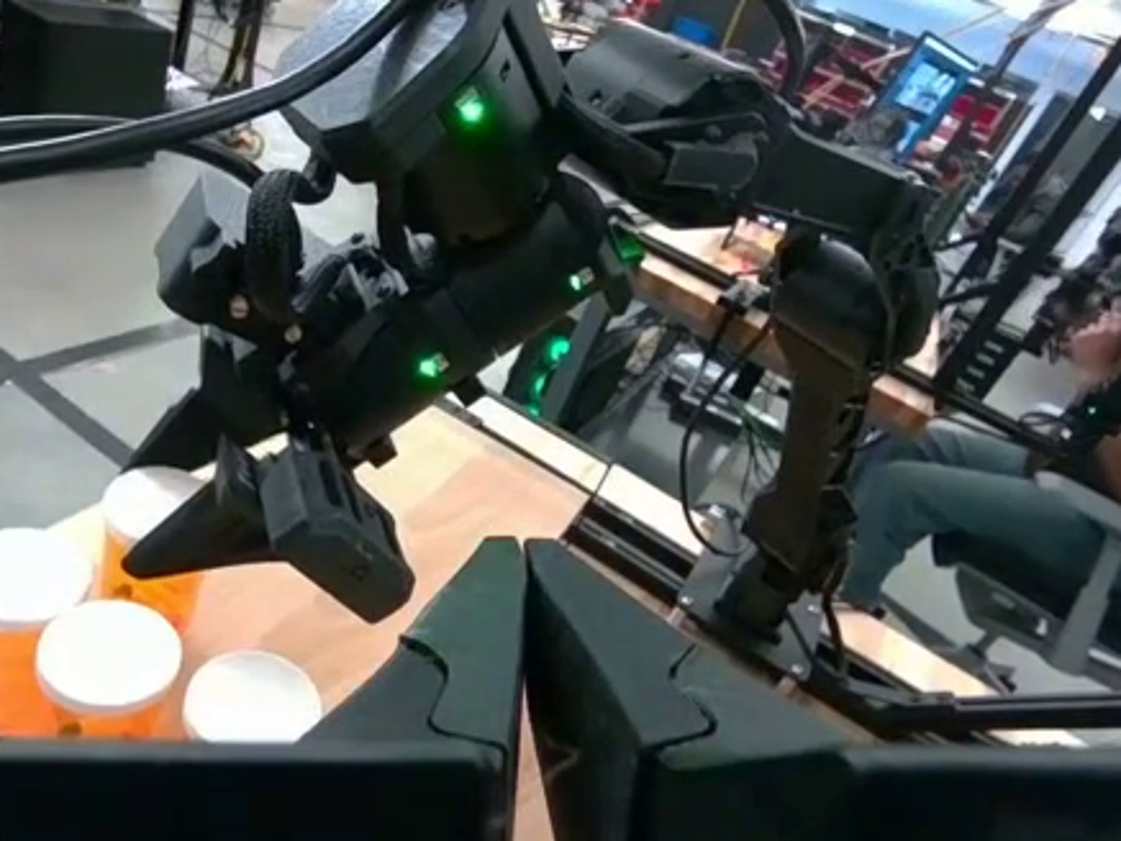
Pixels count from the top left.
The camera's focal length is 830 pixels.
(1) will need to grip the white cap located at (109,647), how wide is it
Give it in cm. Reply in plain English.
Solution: Side to side, the width of the white cap located at (109,647) is about 4.5cm.
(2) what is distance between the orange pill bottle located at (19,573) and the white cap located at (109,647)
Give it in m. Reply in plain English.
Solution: The distance from the orange pill bottle located at (19,573) to the white cap located at (109,647) is 0.047m.
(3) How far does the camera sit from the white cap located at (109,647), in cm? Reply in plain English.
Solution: The distance between the lens and the white cap located at (109,647) is 27.8cm.
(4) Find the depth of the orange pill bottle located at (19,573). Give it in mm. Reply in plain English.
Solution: Seen from the camera, the orange pill bottle located at (19,573) lies at a depth of 293mm.
